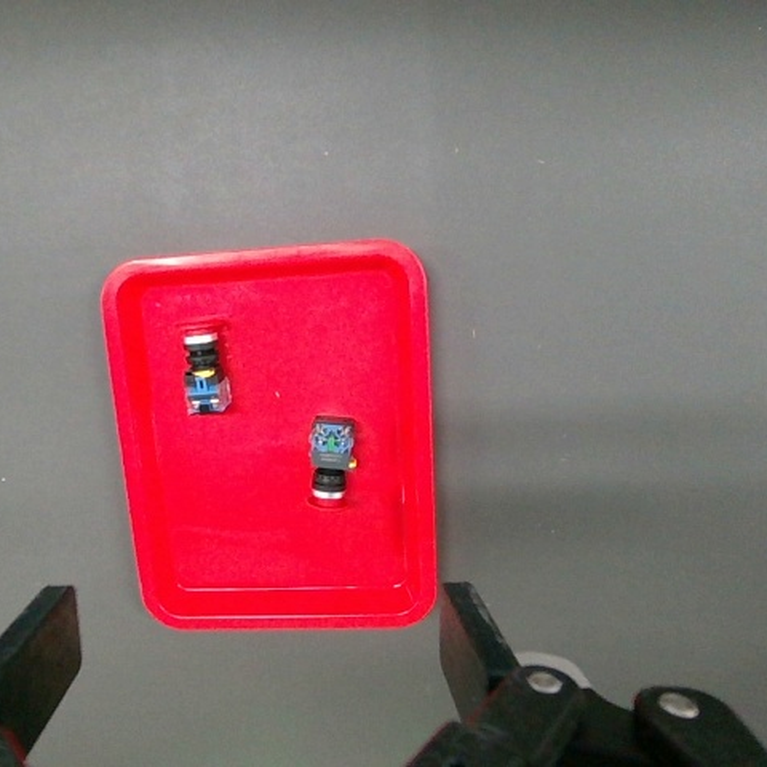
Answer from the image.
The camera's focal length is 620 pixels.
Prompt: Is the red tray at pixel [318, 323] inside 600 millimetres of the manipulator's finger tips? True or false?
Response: true

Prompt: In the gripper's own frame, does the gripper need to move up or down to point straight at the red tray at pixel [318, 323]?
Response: up

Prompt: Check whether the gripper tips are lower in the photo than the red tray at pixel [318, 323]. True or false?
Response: true

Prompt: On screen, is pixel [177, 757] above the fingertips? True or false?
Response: false

